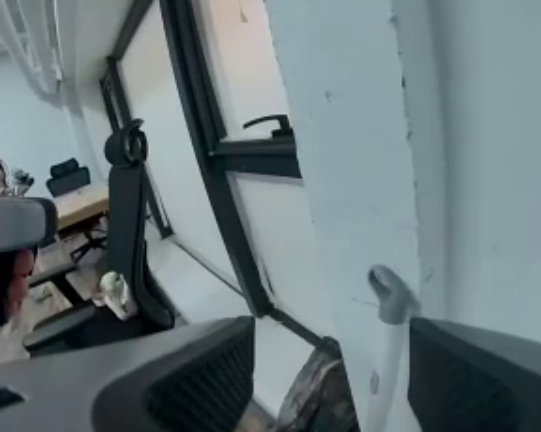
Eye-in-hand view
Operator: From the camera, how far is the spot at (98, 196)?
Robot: roughly 1980 mm
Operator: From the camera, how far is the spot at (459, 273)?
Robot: roughly 195 mm
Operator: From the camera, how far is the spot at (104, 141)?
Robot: roughly 3180 mm
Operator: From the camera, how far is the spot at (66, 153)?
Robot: roughly 3401 mm
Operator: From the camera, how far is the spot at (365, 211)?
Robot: roughly 197 mm
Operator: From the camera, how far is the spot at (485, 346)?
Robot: roughly 59 mm
